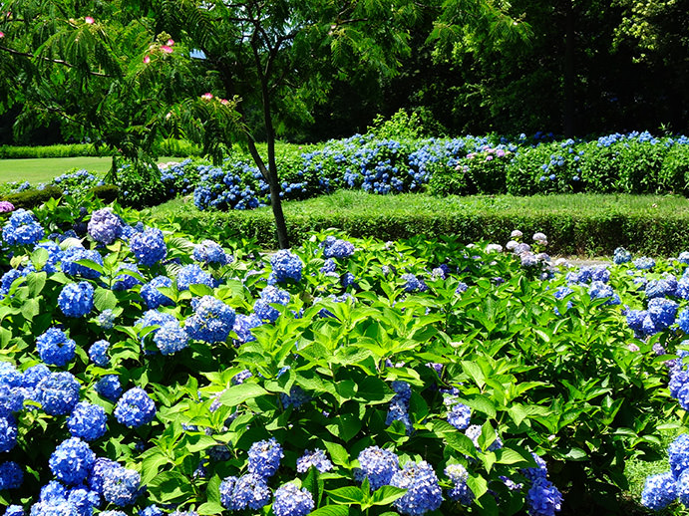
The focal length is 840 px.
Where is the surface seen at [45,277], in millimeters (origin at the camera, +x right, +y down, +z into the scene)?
(-1233, 80, 3389)

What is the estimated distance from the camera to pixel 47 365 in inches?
125

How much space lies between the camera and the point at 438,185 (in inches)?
673

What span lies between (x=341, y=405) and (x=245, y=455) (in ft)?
1.16

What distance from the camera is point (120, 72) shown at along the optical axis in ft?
18.0

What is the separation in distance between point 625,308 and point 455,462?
6.11 ft

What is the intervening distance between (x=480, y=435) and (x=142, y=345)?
4.38 feet

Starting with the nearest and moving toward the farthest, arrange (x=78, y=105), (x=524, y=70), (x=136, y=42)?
(x=78, y=105), (x=136, y=42), (x=524, y=70)

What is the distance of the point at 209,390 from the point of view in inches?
110

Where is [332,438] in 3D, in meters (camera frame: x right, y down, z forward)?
(-0.04, 0.56, 2.61)

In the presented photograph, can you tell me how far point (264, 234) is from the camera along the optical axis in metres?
12.5

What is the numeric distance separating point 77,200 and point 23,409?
2110 mm

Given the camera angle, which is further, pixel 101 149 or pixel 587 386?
pixel 101 149

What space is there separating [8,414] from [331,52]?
5.92 m

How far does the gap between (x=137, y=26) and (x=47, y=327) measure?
4257 mm

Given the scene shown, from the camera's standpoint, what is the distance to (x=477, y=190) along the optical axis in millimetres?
17269

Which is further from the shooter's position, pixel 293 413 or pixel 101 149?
pixel 101 149

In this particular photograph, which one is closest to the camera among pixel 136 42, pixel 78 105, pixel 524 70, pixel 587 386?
pixel 587 386

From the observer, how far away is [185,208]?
1703 cm

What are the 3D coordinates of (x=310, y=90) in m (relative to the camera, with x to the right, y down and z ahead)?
(-0.38, -1.86, 9.18)

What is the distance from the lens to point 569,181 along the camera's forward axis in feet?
53.8

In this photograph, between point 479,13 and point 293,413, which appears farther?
point 479,13

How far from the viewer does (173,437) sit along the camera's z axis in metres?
2.84
